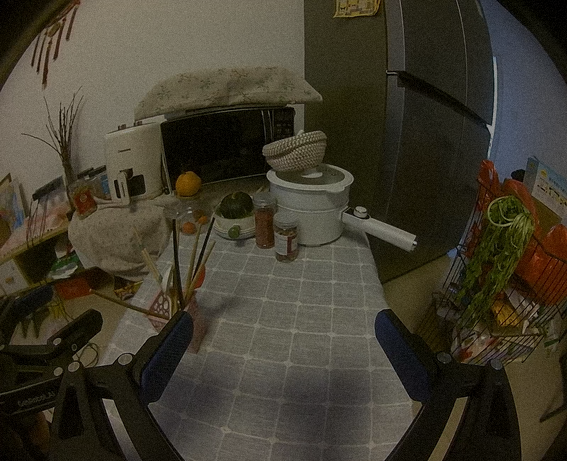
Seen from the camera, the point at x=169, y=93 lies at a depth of 443 mm.
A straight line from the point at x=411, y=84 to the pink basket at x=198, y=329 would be 785 mm long.
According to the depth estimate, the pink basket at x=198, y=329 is 355 mm from the camera.
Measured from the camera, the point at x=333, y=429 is 233 mm away.
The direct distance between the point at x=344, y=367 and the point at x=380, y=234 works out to 316 mm.
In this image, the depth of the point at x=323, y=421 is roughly 246 mm.
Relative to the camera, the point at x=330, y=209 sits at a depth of 525 mm.
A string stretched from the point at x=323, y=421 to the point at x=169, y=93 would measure 828 mm.
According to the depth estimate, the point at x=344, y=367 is 322 mm from the camera.
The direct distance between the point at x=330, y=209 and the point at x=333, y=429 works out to 465 mm.
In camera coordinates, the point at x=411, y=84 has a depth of 394 mm.
